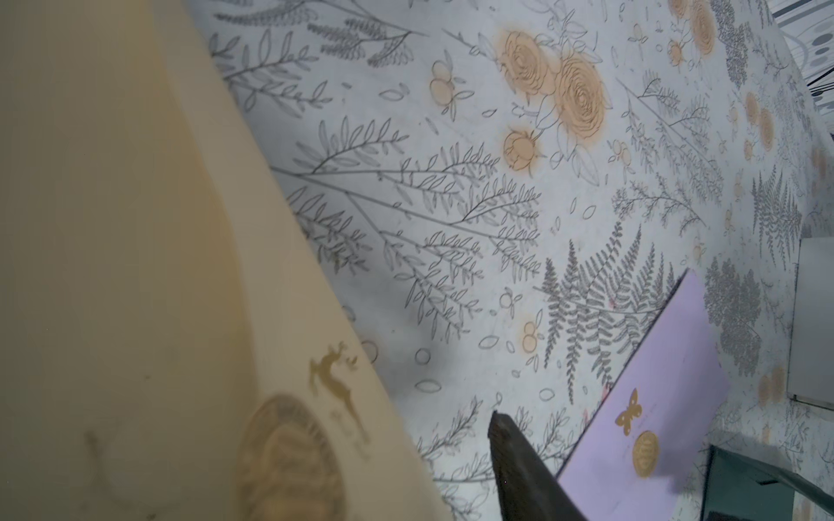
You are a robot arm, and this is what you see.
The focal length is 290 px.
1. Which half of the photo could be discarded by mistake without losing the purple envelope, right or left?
Left.
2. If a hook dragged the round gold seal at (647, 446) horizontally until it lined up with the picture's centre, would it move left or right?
Left.
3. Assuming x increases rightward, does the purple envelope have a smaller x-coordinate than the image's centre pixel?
No.
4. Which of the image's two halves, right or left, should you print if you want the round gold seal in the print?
Right.
